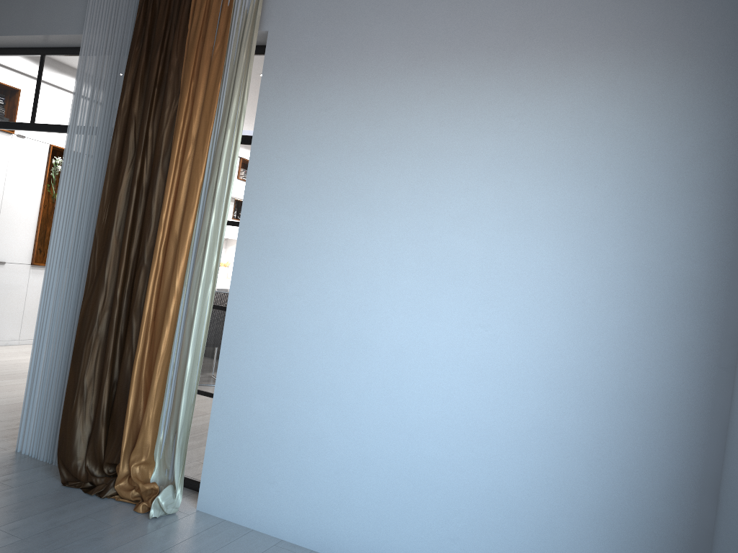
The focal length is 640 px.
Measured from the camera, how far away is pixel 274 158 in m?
3.51

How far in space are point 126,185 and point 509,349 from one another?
7.76 feet

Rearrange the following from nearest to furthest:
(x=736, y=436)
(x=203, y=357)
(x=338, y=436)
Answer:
(x=736, y=436) → (x=338, y=436) → (x=203, y=357)

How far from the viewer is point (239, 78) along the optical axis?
355cm

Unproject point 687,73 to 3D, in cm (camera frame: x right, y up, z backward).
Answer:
(136, 80, -273)

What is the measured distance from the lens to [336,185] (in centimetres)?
335

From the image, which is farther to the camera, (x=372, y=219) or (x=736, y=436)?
(x=372, y=219)

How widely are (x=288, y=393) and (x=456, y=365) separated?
3.04 ft

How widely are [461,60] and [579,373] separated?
5.19 ft

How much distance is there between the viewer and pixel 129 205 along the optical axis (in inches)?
145

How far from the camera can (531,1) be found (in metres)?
3.02

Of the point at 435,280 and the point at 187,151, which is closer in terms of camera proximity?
the point at 435,280

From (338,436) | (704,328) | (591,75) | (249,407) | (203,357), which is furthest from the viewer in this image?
(203,357)

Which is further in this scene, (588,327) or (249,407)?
(249,407)

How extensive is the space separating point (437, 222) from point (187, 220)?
55.5 inches

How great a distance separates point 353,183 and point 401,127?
0.38 metres

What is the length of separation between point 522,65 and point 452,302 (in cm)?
117

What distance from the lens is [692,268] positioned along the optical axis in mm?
2668

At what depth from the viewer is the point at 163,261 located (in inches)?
144

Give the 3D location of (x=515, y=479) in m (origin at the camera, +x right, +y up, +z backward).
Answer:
(0.66, -0.99, -2.88)

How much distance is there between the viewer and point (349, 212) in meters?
3.31

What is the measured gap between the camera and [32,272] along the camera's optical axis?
24.7ft

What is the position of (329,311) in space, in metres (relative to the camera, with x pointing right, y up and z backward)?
(-0.21, -0.27, -3.31)
